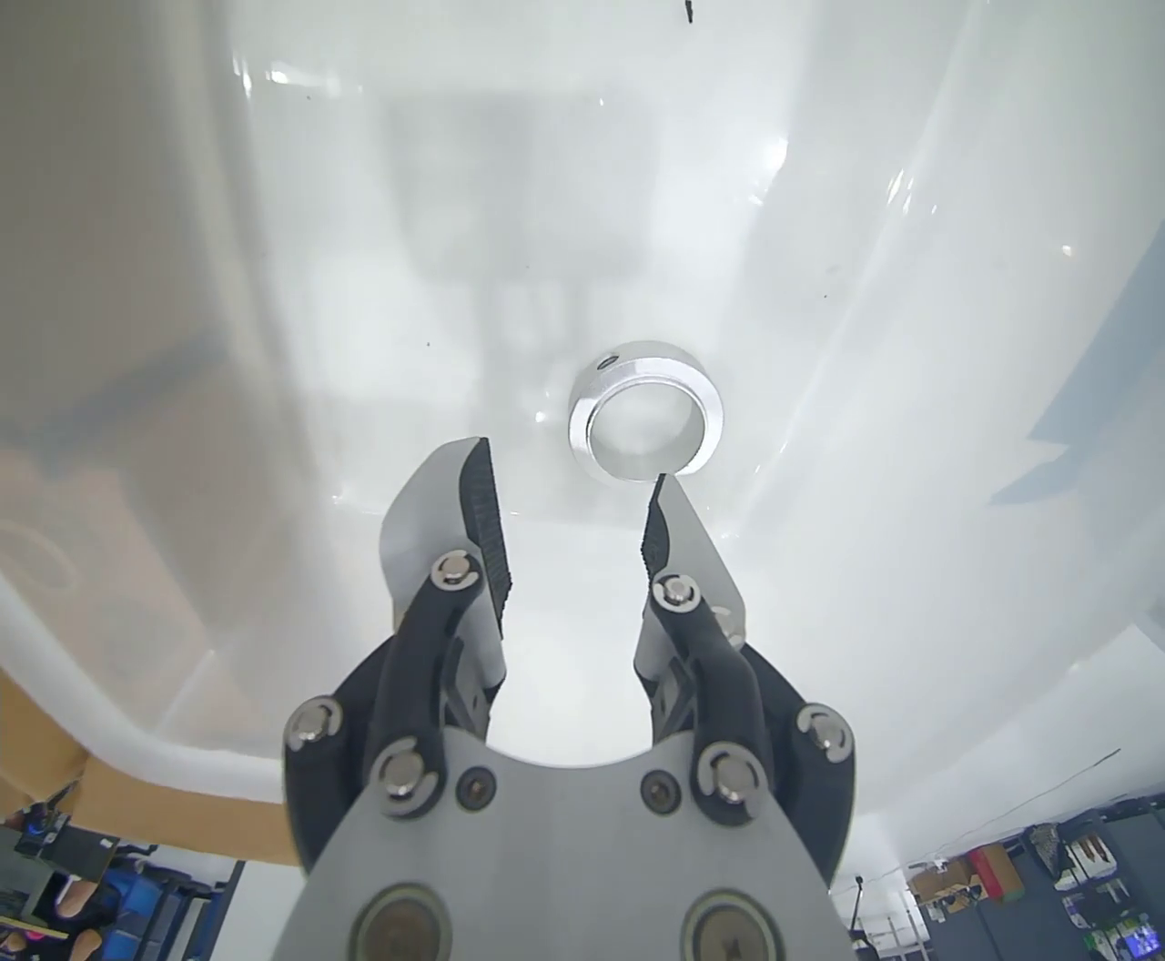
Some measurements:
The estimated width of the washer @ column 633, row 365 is 1.9 inches.
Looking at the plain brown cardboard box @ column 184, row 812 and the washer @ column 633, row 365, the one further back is the plain brown cardboard box.
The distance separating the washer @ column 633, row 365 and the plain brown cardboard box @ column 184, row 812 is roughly 15.9 inches.
